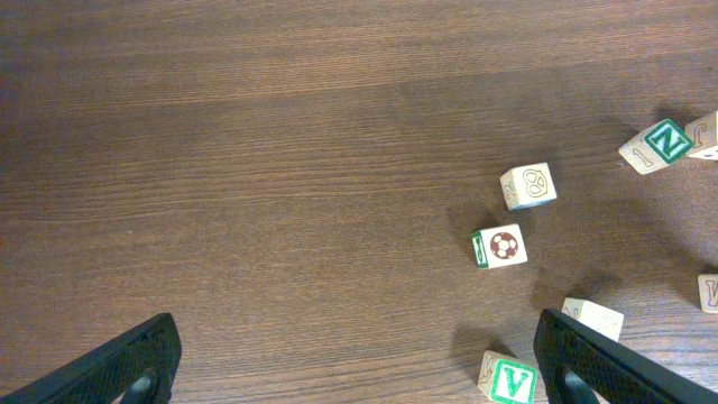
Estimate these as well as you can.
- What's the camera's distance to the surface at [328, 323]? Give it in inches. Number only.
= 11.9
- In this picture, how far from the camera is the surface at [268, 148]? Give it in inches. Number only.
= 13.2
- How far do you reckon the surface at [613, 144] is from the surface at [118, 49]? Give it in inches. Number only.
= 19.1
